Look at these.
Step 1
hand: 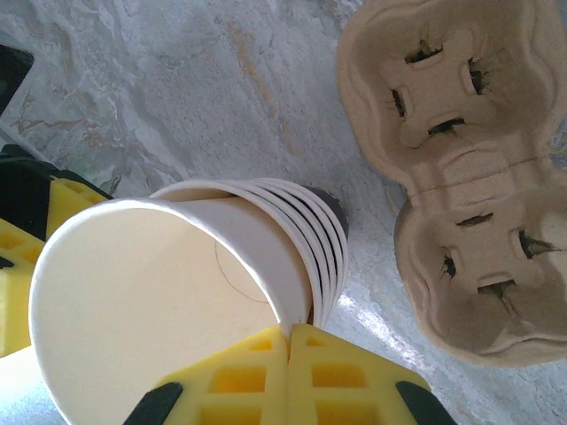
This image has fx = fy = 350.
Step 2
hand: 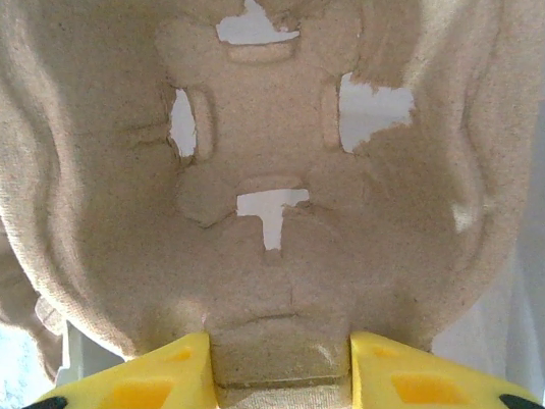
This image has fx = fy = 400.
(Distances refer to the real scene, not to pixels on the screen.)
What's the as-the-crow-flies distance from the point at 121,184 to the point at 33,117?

2.3 cm.

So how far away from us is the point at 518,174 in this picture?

7.7 cm.

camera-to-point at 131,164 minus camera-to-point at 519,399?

3.6 cm.

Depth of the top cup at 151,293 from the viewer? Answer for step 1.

14.4 cm.

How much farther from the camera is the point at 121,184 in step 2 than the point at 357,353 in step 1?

2.0 cm.

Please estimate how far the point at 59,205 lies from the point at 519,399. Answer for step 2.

9.0 cm.

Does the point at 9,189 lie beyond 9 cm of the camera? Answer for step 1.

Yes.

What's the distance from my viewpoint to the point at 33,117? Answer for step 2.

7.8 cm.

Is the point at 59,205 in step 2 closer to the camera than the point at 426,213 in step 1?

Yes.

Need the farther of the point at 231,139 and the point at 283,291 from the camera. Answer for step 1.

The point at 231,139.

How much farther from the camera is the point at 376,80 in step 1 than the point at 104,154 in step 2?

12.0 cm.

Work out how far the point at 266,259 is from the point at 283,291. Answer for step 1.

1.0 cm.

